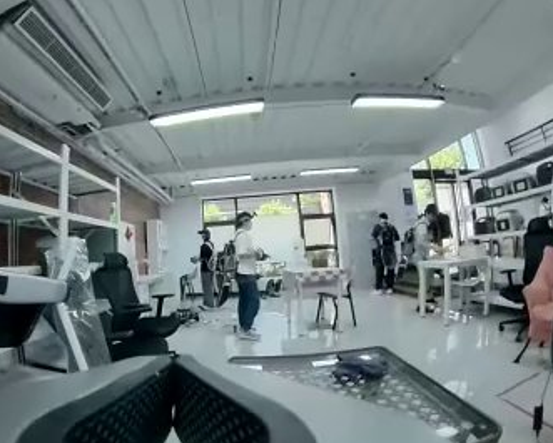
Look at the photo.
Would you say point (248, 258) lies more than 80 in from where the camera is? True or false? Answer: true
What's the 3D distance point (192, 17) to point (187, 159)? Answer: I get 300.7 cm.
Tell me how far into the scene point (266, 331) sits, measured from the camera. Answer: 325.4 cm.
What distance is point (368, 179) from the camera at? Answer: Estimated at 588.6 cm.
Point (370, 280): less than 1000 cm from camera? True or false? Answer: true
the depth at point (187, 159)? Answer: It's 442.1 cm away.
